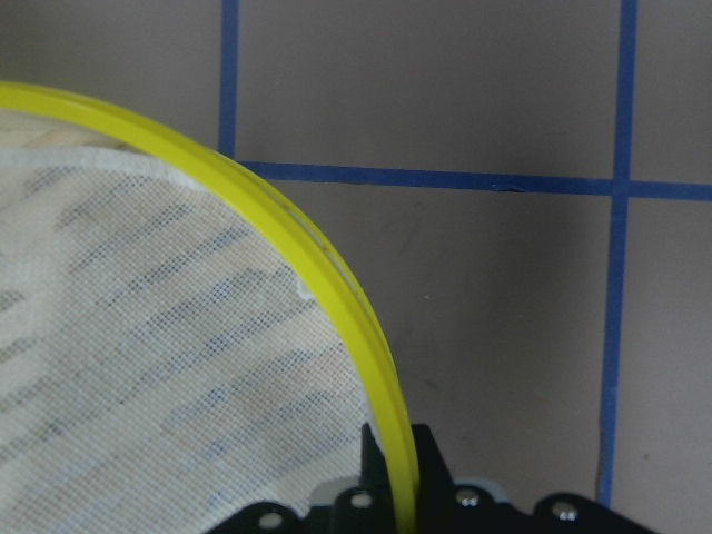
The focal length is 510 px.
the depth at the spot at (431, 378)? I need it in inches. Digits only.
12.2
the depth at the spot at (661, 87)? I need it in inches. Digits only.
12.0
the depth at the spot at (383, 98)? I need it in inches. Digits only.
12.0
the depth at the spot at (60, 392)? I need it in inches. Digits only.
7.1
